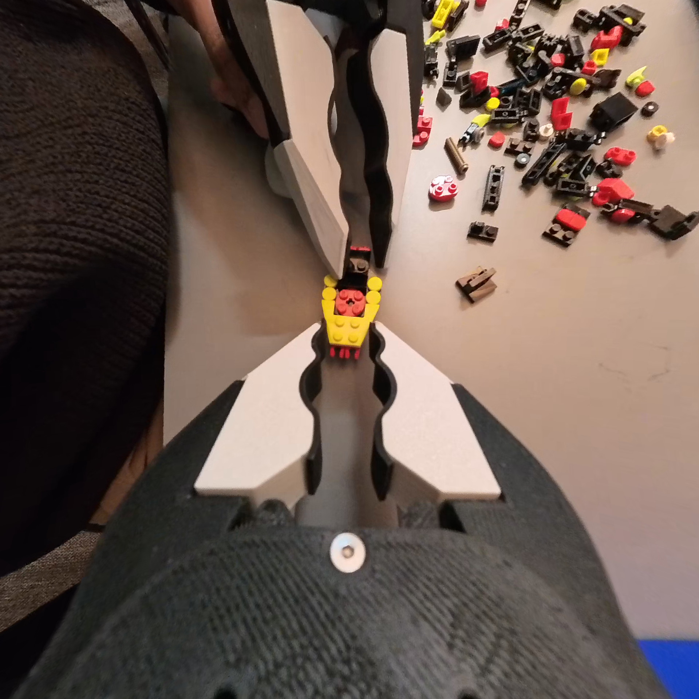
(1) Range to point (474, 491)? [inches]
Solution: Somewhere near 2.5 inches.
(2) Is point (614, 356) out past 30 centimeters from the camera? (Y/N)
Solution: N.
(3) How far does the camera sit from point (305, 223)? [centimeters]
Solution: I'd say 14.2 centimeters.
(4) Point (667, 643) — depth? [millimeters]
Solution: I'd estimate 127 millimeters.
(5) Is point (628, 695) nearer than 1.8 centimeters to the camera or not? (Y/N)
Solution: N.
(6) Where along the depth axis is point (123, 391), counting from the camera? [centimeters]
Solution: It's 17.8 centimeters away.
